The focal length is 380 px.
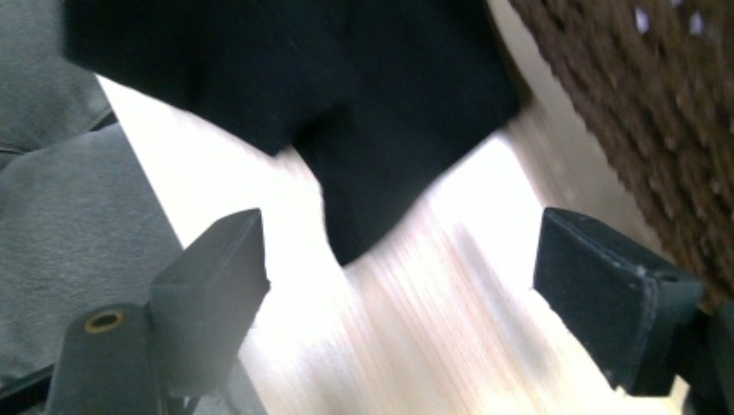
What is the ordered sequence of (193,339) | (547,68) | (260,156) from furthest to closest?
(260,156)
(547,68)
(193,339)

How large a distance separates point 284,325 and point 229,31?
131mm

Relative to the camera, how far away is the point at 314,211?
16.4 cm

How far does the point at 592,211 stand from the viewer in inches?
5.69

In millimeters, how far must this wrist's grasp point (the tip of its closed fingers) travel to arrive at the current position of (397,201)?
41

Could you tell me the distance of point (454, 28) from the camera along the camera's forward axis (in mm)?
145

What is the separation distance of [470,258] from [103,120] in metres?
0.356

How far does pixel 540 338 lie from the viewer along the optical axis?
0.490 feet

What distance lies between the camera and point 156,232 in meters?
0.273

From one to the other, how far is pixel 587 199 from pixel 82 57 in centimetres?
22.4

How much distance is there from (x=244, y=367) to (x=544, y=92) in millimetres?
174

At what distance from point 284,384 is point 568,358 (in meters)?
0.120

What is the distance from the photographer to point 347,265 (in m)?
0.155

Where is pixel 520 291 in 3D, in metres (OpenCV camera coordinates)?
(0.062, 0.033, 0.150)

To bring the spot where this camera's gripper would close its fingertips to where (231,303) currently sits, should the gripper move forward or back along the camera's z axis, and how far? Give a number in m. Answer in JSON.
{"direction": "back", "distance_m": 0.037}

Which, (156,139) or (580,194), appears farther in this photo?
(156,139)

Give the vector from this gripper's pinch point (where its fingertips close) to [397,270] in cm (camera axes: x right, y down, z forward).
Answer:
(0.4, 1.8, 4.6)

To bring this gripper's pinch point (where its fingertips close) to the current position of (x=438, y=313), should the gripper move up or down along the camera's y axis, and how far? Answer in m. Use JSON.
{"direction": "down", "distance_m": 0.036}

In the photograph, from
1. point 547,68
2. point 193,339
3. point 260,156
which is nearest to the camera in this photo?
point 193,339

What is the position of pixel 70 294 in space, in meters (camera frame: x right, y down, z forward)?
(-0.213, 0.062, 0.268)

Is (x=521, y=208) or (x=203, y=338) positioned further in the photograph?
(x=521, y=208)

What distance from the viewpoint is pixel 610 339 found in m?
0.072

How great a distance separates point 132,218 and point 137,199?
14mm

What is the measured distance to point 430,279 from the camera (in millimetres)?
156

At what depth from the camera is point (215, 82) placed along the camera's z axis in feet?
0.536

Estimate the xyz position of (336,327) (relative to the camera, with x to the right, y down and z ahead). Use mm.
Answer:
(-12, 52, 164)
